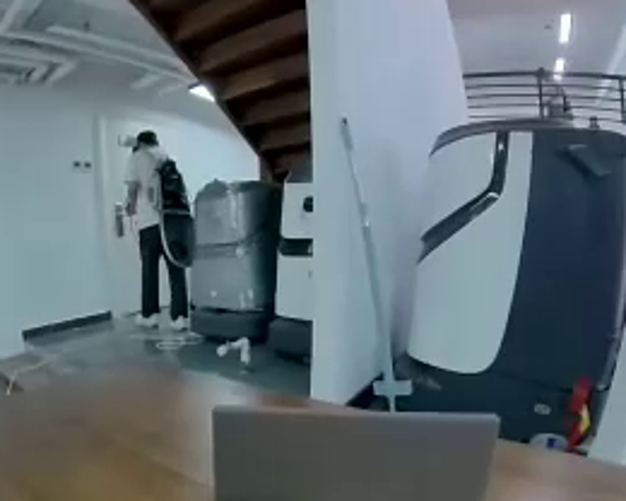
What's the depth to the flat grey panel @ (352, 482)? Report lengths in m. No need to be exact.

0.09 metres.

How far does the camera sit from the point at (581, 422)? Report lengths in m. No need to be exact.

0.88 metres.

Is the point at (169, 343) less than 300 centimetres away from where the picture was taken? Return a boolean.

True

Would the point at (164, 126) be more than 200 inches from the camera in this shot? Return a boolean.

False

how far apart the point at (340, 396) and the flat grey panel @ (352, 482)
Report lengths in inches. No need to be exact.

46 inches.

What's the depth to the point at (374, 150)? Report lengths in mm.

1290 millimetres.

